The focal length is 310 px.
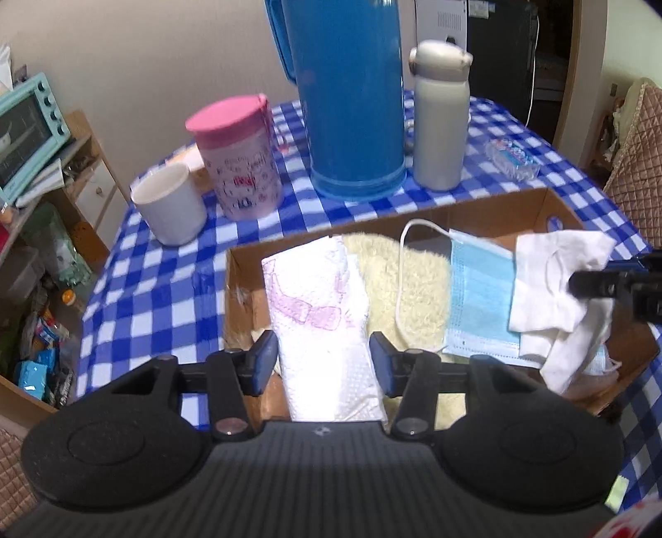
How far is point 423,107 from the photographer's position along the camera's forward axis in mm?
302

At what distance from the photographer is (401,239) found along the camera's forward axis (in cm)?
26.4

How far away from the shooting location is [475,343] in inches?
7.03

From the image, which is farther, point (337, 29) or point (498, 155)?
point (498, 155)

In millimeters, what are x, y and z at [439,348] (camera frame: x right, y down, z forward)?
(72, 53, 176)

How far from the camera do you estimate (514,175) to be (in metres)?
0.368

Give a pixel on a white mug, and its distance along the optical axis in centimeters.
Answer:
(169, 203), 32.1 centimeters

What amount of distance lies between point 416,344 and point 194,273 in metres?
0.252

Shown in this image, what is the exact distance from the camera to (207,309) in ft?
0.979

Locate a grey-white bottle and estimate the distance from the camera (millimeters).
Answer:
(440, 116), 300 millimeters

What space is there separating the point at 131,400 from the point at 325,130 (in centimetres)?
32.6

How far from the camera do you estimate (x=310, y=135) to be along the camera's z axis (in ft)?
1.142

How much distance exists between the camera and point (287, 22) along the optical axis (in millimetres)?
246

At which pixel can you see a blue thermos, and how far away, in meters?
(347, 95), 0.285 meters

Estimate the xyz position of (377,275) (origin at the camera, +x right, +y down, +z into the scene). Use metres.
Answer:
(0.039, 0.009, 0.214)

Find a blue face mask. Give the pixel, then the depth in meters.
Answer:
(480, 289), 0.186 meters

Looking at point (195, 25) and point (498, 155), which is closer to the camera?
point (498, 155)

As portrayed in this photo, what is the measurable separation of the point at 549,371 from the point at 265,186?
34.4 centimetres

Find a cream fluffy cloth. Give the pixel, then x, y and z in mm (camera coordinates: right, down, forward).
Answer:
[409,289], at (57, 18, 195)

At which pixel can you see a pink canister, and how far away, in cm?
(240, 157), 31.7 cm

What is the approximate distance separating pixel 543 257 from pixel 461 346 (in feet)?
0.314

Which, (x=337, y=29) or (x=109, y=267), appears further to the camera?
(x=109, y=267)

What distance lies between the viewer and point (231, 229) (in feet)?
1.234
